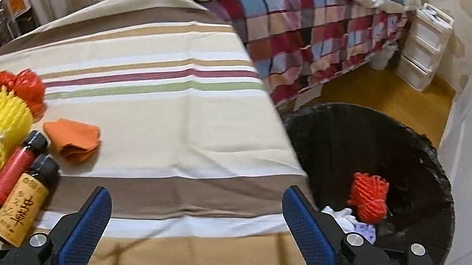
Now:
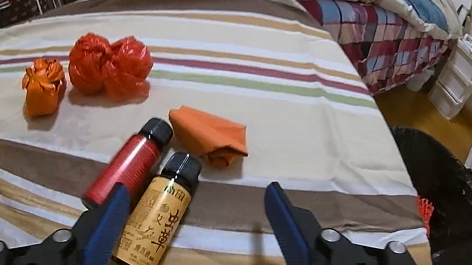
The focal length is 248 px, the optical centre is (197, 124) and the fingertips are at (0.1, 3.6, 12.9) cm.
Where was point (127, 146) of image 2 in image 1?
[12, 155]
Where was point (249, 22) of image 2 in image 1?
[144, 32]
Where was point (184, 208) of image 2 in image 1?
[43, 197]
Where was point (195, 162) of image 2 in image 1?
[51, 161]
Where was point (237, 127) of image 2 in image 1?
[92, 129]
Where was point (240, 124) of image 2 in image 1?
[95, 126]
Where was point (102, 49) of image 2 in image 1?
[7, 83]
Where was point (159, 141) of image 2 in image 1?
[35, 149]
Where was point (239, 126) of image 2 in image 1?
[93, 128]
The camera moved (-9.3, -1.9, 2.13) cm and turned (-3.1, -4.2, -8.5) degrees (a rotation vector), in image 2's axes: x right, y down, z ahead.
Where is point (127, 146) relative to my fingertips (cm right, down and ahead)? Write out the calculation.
Match in image 1: (12, 155)
Lens distortion: too large to triangulate
Depth by eye: about 14.1 cm
Right of the camera = (x - centre x) * depth / focal length = (127 - 197) * 14.1 / 248 = -4.0 cm
Down from the camera = (y - centre y) * depth / focal length = (146 - 124) * 14.1 / 248 = 1.3 cm
Offset = (right, down, depth) - fingertips = (-4.0, 1.3, 14.1) - (0.1, 3.6, 12.9) = (-4.1, -2.3, 1.2) cm
Would closing now pinch that exact spot? no
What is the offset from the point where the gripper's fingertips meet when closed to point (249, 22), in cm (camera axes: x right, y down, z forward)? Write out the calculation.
Match in image 1: (144, 32)
Lens distortion: too large to triangulate
Depth by eye: about 28.7 cm
Right of the camera: about 6.5 cm
Down from the camera: about -12.9 cm
Offset = (right, down, depth) - fingertips = (6.5, -12.9, 28.7) - (0.1, 3.6, 12.9) = (6.4, -16.5, 15.8) cm
Would closing now pinch that exact spot? no
